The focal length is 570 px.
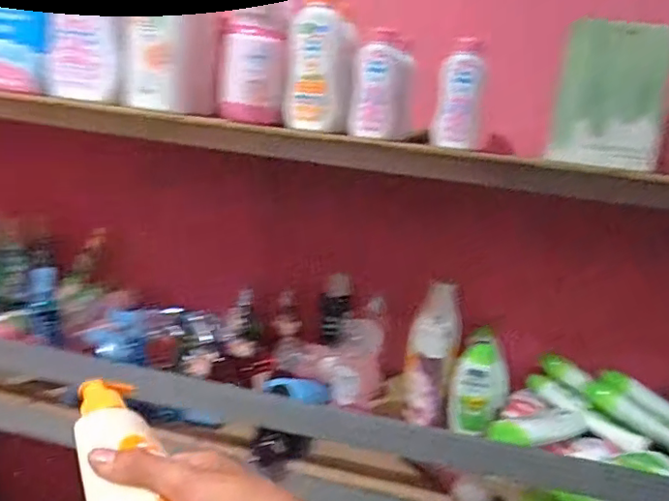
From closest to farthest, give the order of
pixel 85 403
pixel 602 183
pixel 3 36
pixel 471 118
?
1. pixel 85 403
2. pixel 471 118
3. pixel 3 36
4. pixel 602 183

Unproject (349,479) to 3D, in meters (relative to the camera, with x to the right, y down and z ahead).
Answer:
(0.016, 0.245, 0.607)

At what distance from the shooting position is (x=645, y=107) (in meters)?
0.588

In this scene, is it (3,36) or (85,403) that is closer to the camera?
(85,403)

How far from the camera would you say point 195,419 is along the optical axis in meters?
0.693

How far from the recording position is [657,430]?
0.705m

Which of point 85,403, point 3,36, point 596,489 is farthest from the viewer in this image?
point 3,36

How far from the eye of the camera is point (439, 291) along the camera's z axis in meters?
0.744

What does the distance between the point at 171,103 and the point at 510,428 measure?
0.559 meters

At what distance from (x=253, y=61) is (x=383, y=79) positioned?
155mm

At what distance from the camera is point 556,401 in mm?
768

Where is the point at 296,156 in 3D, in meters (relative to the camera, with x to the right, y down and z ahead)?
(-0.050, -0.125, 0.755)

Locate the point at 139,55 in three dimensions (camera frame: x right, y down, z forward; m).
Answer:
(-0.231, -0.232, 0.687)

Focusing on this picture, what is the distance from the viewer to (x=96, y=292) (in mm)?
900

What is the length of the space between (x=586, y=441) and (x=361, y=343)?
0.309m

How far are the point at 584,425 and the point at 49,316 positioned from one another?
71.2cm

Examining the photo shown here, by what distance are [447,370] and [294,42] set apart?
1.500 feet

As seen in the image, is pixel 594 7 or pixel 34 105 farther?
pixel 594 7

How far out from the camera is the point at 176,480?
1.212 ft

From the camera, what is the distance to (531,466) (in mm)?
574

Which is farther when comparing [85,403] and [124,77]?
[124,77]

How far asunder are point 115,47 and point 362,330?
45.5 centimetres

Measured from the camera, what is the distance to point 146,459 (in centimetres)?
37.0
